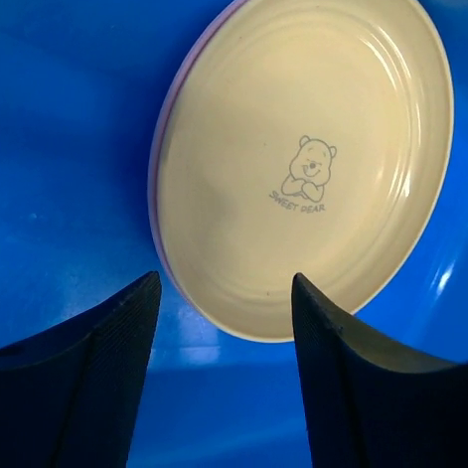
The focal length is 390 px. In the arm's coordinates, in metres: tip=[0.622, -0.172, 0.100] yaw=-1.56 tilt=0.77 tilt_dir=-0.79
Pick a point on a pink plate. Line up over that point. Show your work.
Pink plate: pixel (161, 151)
Going straight down, the gripper lands at: (172, 239)
Offset right in the picture ≈ -0.006 m
Offset up in the picture ≈ 0.043 m
Picture right, in the arm's axes = (cos(yaw), sin(yaw)) = (cos(-1.56), sin(-1.56)) = (0.011, -1.000)
Picture up, in the arm's axes = (-sin(yaw), cos(yaw)) = (1.000, 0.011)
Move = offset right × picture right + offset up × picture up = -0.006 × (0.011, -1.000) + 0.043 × (1.000, 0.011) = (0.043, 0.006) m
Goal = tip + move = (0.622, -0.172) + (0.043, 0.006) = (0.665, -0.166) m
Length of the move = √(0.043² + 0.006²) = 0.043 m
Already lined up (within 0.02 m)? 0.043 ≥ 0.02, so no
